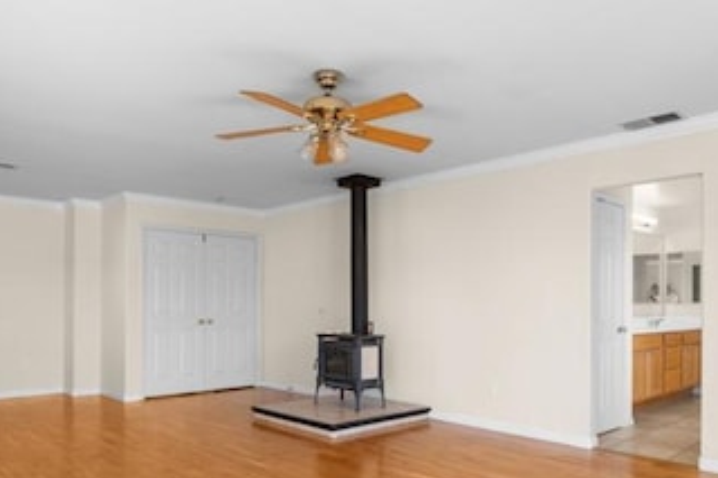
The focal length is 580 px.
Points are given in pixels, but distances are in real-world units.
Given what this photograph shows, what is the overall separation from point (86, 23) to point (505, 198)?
3.68 metres

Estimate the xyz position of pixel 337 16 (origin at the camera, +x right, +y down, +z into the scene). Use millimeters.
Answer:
(-94, -1010, 2875)

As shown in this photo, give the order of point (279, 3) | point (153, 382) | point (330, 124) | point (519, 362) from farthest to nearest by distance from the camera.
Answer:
1. point (153, 382)
2. point (519, 362)
3. point (330, 124)
4. point (279, 3)

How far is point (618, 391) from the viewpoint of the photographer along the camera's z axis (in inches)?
210

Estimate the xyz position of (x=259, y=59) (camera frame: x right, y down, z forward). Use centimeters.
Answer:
(-54, -95, 333)

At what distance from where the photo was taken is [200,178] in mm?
6338

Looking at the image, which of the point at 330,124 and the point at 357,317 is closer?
the point at 330,124

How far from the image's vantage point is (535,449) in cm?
454

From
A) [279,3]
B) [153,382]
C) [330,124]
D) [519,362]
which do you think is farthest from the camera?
[153,382]

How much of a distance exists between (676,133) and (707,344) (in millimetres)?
1565

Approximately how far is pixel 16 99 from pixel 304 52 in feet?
6.86

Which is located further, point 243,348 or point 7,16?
point 243,348

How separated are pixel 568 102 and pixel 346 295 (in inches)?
147

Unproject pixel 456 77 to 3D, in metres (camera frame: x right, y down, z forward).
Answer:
(0.58, -0.93, 3.58)

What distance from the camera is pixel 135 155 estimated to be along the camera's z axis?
544 cm

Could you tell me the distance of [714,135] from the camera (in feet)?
13.8

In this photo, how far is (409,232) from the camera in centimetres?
628

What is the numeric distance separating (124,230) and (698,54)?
611cm

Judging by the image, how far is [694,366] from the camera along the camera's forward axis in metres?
7.14

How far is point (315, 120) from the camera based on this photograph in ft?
11.7

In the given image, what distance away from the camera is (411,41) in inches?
123

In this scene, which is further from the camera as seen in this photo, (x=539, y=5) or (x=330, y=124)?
(x=330, y=124)

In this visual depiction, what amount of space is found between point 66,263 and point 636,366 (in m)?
7.00
